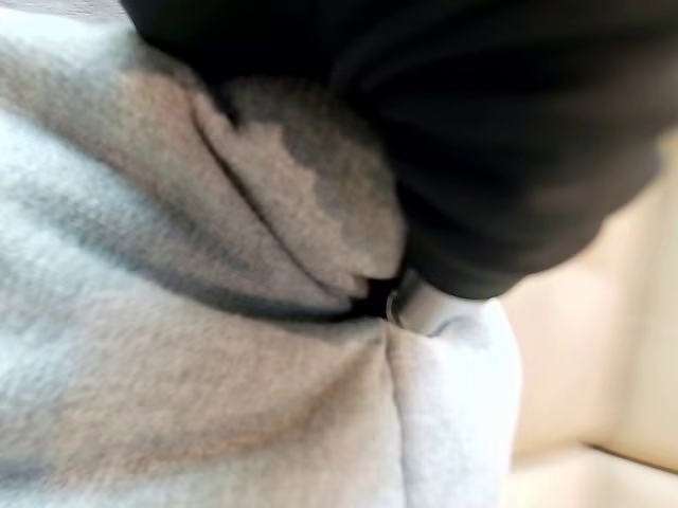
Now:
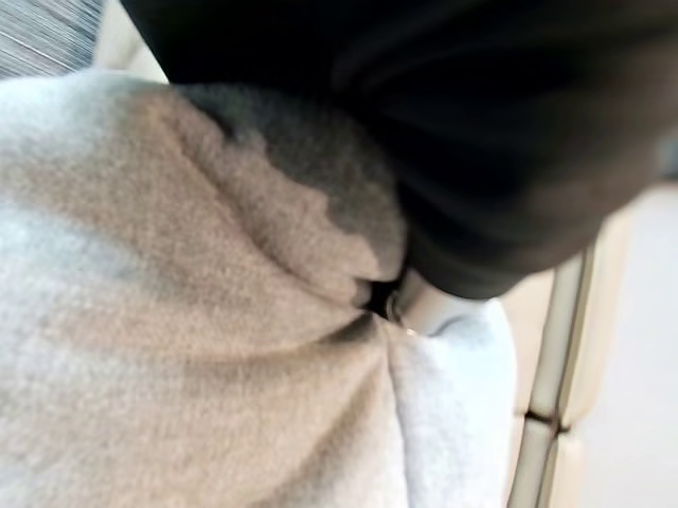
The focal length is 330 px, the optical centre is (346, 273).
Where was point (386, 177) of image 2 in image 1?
moved
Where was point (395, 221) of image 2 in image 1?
moved
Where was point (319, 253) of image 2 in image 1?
moved
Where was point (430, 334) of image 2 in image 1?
moved
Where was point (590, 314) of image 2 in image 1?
out of view
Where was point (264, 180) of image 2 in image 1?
moved
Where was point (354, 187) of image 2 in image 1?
moved
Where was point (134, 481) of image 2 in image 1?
moved
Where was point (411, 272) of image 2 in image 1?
on the gripper
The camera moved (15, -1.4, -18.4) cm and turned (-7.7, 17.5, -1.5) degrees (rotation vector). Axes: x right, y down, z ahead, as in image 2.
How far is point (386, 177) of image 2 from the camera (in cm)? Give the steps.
Match in image 1: it moved, so can't triangulate
Depth by eye ≈ 6.5 cm
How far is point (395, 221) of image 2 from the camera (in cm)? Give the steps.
Match in image 1: it moved, so can't triangulate
Depth by eye ≈ 6.7 cm
